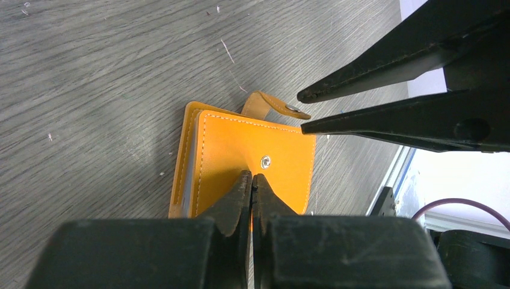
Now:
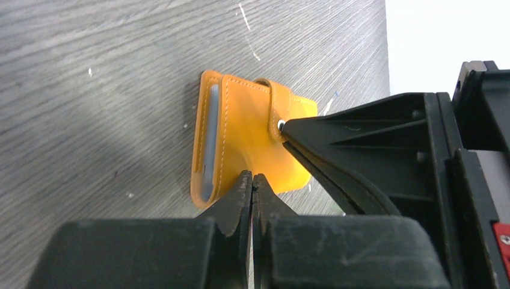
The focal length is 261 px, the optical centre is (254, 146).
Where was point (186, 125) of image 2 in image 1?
[162, 173]
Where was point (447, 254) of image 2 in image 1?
moved
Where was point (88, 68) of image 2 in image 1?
[48, 133]
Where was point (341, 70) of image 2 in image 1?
hidden
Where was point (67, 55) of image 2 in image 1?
[23, 124]
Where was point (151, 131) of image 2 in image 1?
[123, 185]
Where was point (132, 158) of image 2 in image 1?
[102, 214]
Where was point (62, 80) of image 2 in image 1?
[19, 150]
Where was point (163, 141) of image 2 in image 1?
[136, 193]
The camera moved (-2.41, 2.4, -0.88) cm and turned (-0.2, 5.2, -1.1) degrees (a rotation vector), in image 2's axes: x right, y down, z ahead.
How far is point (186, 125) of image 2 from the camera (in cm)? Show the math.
In image 1: (162, 173)
Lens distortion: small
Corrected for the turn = (162, 173) rotated by (0.2, -5.2, 1.1) degrees = (134, 171)
Disparity in x = 134 - 186 = -52 px
Pixels from centre = 134 - 254 = -120 px
Depth = (focal length * move right - pixels from centre * move ahead) / disparity = (261 * (-2.41) - (-120) * (-0.88)) / (-52) = (-629.01 - 105.6) / (-52) = -734.61 / (-52) = 14.1 cm
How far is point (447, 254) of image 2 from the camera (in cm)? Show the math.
In image 1: it moved, so can't triangulate
Depth ~ 6.7 cm
